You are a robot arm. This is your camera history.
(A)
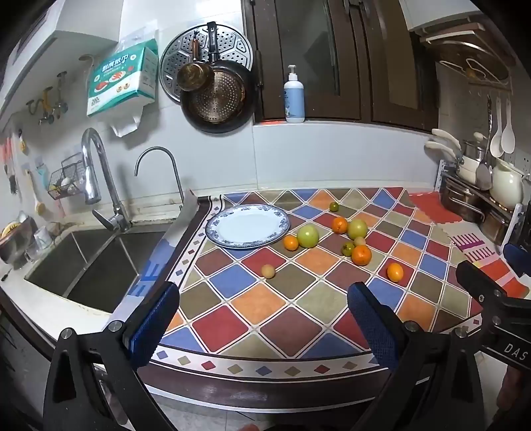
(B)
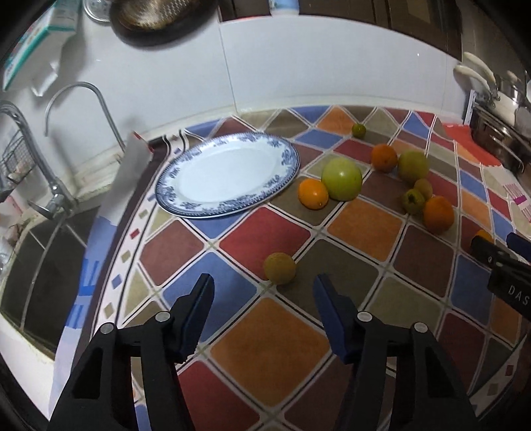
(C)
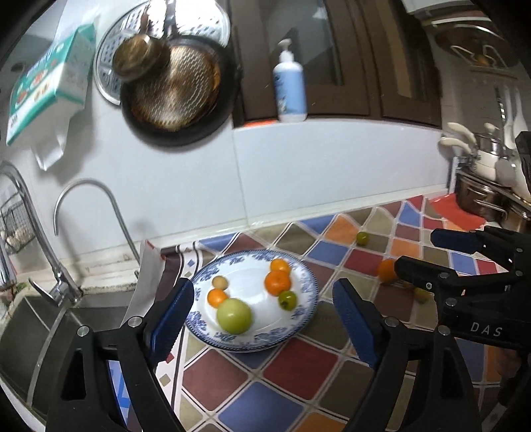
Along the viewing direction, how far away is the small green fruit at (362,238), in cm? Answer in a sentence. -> The depth of the small green fruit at (362,238) is 38.1 centimeters.
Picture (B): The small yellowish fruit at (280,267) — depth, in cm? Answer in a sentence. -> The distance from the camera to the small yellowish fruit at (280,267) is 15.5 centimeters.
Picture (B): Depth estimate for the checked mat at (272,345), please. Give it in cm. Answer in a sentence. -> The picture puts the checked mat at (272,345) at a depth of 13.3 centimeters.
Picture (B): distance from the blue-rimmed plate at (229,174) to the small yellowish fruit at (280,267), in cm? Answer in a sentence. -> The direct distance between the blue-rimmed plate at (229,174) and the small yellowish fruit at (280,267) works out to 17.8 centimeters.
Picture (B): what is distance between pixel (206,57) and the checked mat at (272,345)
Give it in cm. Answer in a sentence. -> The direct distance between pixel (206,57) and the checked mat at (272,345) works out to 44.4 centimeters.
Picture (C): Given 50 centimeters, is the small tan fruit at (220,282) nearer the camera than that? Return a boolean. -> True
